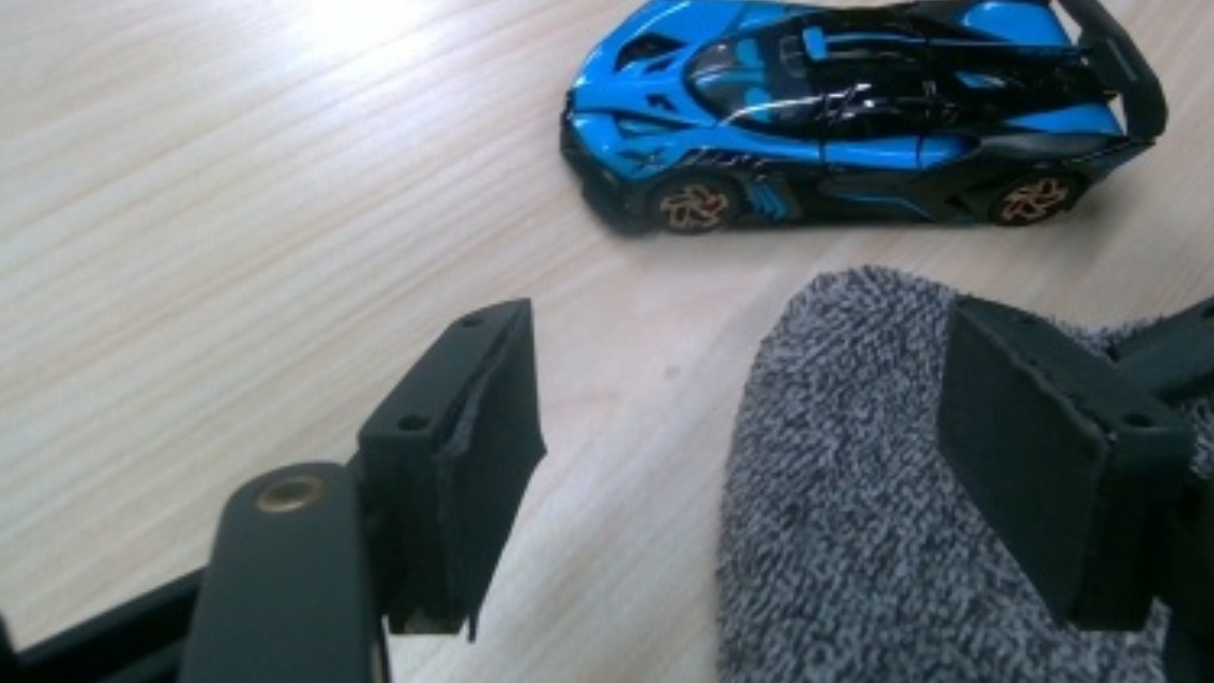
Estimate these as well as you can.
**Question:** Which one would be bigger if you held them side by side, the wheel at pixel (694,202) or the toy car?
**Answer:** the toy car

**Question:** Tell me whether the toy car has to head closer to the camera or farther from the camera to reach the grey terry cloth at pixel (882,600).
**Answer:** closer

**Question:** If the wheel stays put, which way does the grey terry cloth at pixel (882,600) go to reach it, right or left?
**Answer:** left

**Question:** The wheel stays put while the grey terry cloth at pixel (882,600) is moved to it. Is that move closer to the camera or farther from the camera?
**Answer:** farther

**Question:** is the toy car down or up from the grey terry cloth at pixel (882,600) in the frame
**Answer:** up

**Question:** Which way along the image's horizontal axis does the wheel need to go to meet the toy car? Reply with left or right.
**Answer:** right

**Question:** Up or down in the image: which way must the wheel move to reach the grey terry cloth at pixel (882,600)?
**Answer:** down

